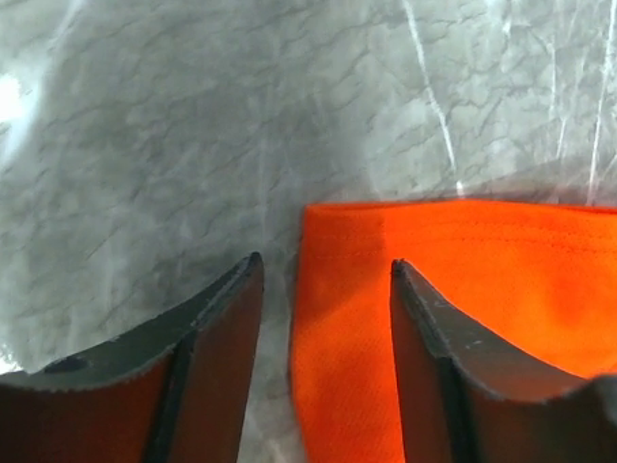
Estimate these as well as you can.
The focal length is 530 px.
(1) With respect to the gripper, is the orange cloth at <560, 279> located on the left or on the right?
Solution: right
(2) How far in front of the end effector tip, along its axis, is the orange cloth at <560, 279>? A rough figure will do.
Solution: ~0.02 m
